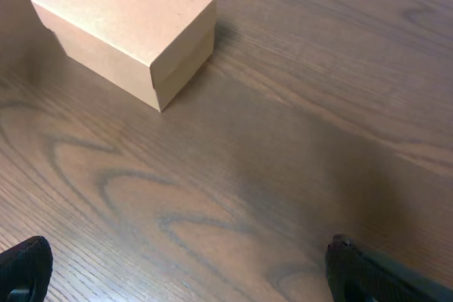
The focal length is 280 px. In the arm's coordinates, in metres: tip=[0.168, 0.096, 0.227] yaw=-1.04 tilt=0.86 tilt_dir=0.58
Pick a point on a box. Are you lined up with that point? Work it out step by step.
Box: pixel (141, 42)
Where the gripper would land, going straight down: (198, 276)
Error right in the picture ≈ -0.060 m
Error up in the picture ≈ 0.239 m
Picture right, in the arm's axes = (cos(yaw), sin(yaw)) = (cos(-1.04), sin(-1.04)) = (0.506, -0.862)
Picture up, in the arm's axes = (-sin(yaw), cos(yaw)) = (0.862, 0.506)
Move = error right × picture right + error up × picture up = -0.060 × (0.506, -0.862) + 0.239 × (0.862, 0.506) = (0.176, 0.173) m
Goal = tip + move = (0.168, 0.096) + (0.176, 0.173) = (0.344, 0.269) m
Length of the move = √(0.176² + 0.173²) = 0.247 m
Lined up (within 0.02 m)? 0.247 ≥ 0.02, so no
